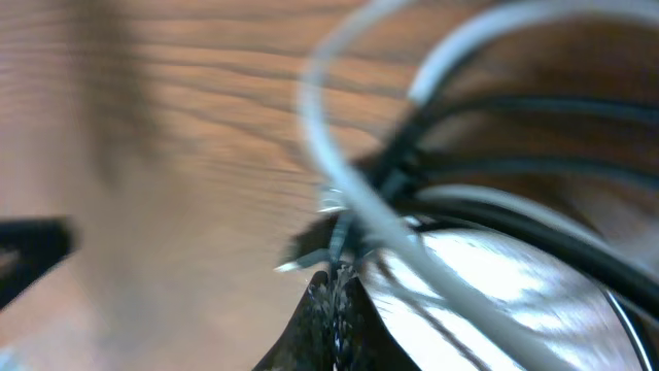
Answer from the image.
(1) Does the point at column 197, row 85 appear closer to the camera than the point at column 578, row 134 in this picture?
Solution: No
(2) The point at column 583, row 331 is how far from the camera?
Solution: I'd say 0.098 meters.
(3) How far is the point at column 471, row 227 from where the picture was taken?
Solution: Depth: 0.110 meters.
